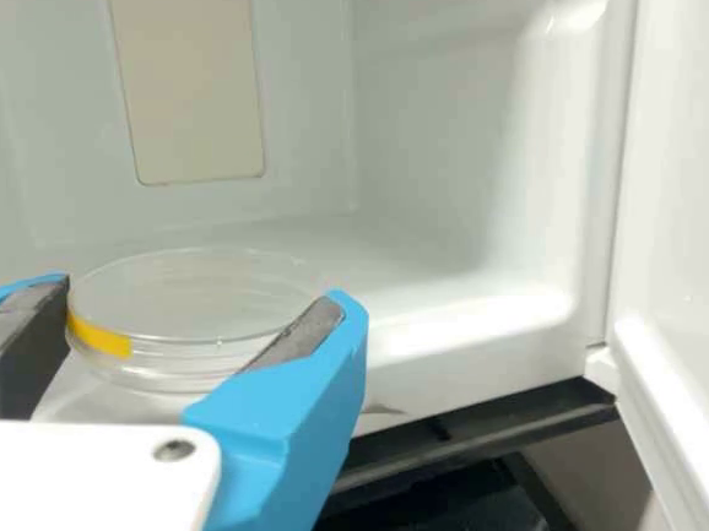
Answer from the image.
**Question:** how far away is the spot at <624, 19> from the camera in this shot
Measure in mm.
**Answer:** Roughly 216 millimetres

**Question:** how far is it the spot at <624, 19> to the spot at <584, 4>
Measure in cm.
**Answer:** Roughly 1.8 centimetres

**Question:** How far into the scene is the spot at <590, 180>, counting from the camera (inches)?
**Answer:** Roughly 9.3 inches

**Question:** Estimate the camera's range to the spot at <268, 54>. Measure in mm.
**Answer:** Roughly 422 millimetres

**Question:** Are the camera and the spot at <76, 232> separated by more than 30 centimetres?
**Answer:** Yes

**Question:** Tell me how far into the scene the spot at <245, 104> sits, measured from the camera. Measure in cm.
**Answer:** Roughly 42.8 centimetres

